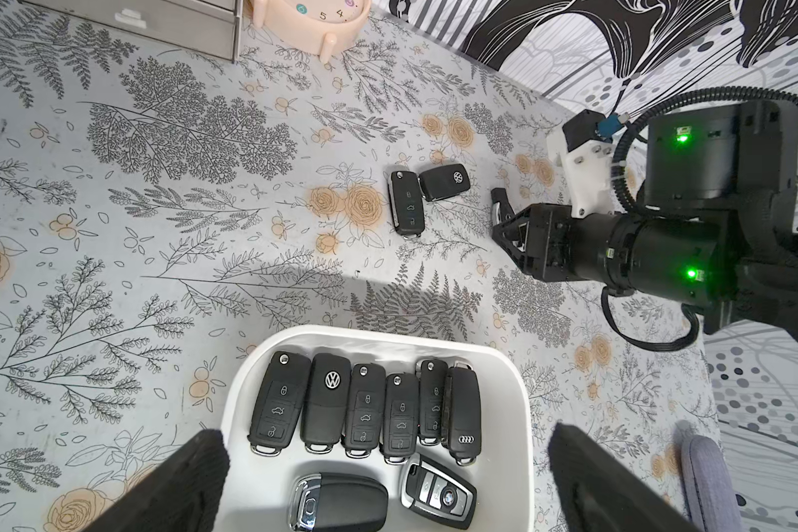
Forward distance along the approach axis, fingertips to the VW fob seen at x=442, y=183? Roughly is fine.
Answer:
0.31m ahead.
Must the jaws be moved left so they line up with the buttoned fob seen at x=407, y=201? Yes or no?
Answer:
No.
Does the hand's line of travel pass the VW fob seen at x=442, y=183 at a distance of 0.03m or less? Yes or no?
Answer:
No.
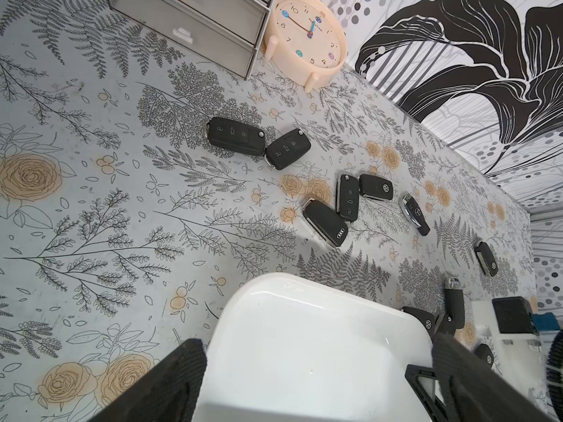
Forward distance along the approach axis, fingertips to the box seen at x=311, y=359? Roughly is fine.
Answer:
0.11m ahead.
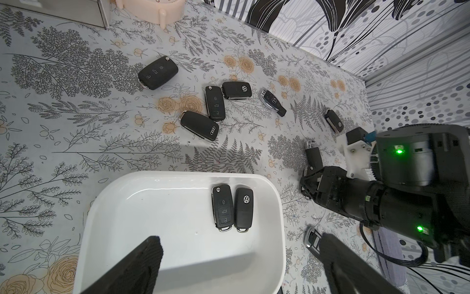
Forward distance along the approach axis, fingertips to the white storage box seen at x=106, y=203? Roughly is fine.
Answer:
0.08m ahead.
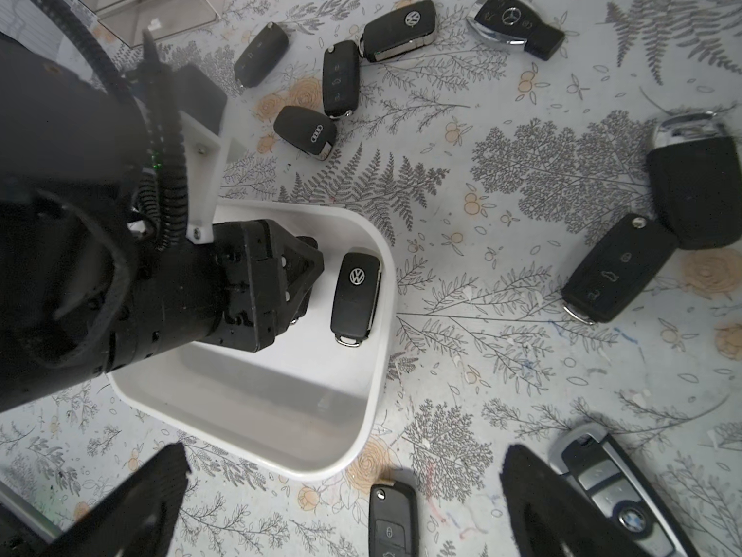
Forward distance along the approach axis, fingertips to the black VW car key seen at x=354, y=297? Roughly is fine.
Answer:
0.16m ahead.
